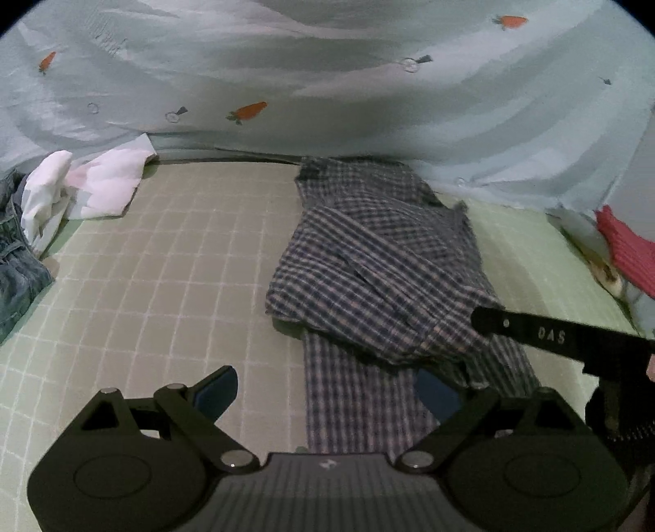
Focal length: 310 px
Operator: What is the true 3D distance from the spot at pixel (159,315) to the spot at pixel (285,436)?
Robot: 17.4 centimetres
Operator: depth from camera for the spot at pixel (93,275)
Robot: 29.7 centimetres
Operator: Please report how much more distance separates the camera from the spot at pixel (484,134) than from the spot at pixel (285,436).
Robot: 21.1 centimetres
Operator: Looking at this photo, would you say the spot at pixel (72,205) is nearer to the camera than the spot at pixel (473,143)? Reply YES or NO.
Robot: YES
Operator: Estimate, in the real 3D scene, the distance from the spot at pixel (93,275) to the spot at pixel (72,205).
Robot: 18.5 centimetres
